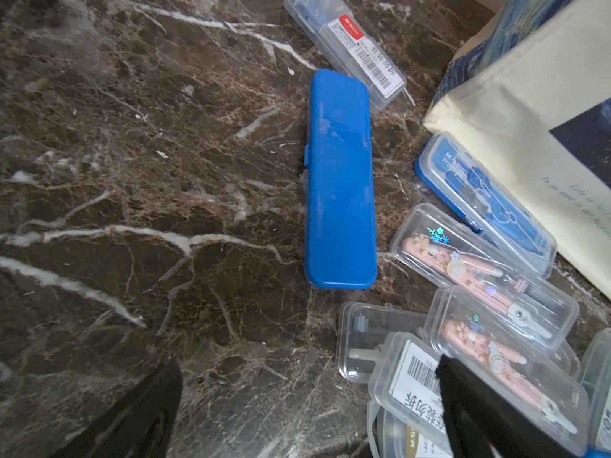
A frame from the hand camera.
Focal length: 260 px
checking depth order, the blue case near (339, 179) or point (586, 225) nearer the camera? blue case near (339, 179)
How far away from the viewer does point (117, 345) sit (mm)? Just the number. 138
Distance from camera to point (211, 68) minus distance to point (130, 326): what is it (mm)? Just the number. 50
